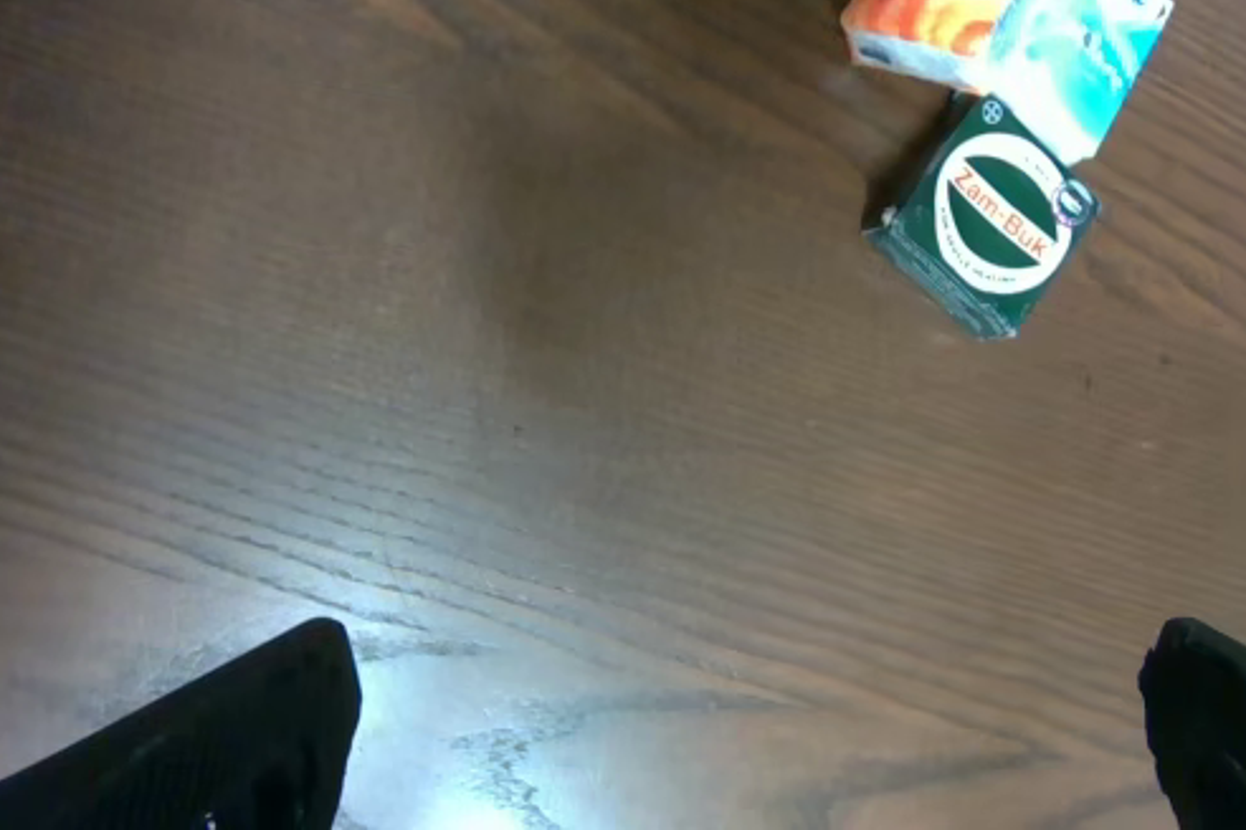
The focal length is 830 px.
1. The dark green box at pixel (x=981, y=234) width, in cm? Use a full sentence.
The estimated width of the dark green box at pixel (x=981, y=234) is 6.0 centimetres.
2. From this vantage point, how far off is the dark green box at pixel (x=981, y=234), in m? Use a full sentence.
The distance between the lens and the dark green box at pixel (x=981, y=234) is 0.285 metres.
